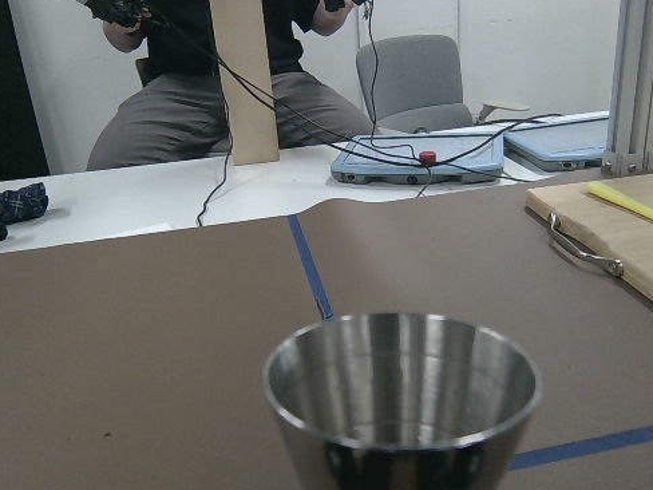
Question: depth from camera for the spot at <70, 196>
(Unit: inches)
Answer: 45.4 in

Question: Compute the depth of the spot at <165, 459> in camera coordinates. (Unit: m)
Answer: 0.340 m

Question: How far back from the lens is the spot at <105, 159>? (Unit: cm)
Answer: 135.5 cm

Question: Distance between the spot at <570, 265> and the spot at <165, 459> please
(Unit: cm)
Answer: 34.7 cm

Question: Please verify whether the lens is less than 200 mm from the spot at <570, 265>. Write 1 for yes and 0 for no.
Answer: 0

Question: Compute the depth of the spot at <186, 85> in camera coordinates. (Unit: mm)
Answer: 1526 mm

